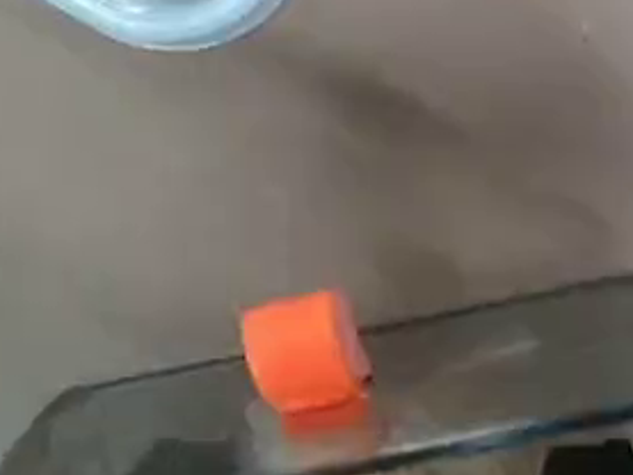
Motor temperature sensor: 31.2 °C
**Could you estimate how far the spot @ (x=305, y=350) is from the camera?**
Around 13.6 centimeters.

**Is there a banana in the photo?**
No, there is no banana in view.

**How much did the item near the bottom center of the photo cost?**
The photo can't show what it cost, so I can't tell.

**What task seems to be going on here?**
It isn't certain from one blurry view, but the gripper may be moving to handle a small object.

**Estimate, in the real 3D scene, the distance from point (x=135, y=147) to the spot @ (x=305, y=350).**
9.2 centimeters or so.

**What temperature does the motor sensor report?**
31.2 °C

